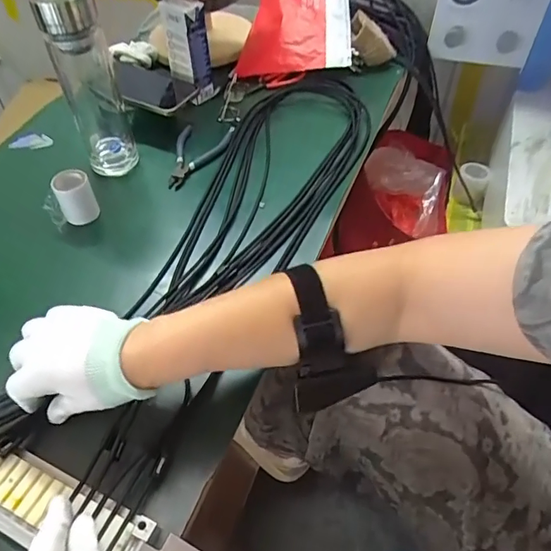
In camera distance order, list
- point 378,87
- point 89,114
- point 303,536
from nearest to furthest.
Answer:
point 89,114
point 378,87
point 303,536

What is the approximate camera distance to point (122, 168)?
24.52 inches

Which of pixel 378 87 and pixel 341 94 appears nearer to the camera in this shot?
pixel 341 94

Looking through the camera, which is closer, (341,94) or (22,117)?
(341,94)

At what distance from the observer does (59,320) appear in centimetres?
36.9

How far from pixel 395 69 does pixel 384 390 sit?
58.3cm

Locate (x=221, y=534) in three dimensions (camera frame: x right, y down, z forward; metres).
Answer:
(-0.127, 0.602, 1.029)

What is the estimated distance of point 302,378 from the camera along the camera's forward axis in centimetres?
36.2

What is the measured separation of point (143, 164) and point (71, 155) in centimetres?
12.8

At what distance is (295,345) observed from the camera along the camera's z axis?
35.4 centimetres

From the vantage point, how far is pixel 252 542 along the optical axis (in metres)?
1.03

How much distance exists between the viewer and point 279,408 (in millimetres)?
536

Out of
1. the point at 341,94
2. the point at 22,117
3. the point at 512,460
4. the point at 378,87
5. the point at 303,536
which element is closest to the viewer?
the point at 512,460

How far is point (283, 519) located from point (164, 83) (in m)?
0.94

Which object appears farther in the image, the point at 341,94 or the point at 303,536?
the point at 303,536

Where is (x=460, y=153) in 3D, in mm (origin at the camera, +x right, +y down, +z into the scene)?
(365, -239, 949)

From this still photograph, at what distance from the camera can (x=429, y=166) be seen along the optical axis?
916 millimetres

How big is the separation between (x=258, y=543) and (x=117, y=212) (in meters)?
0.85

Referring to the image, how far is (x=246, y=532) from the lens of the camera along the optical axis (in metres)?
1.03

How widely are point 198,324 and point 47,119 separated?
1.629 feet

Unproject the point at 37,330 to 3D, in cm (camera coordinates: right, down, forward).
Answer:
(-19.6, 4.6, 36.6)

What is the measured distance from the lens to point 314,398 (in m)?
0.36

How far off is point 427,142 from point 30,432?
0.88 m
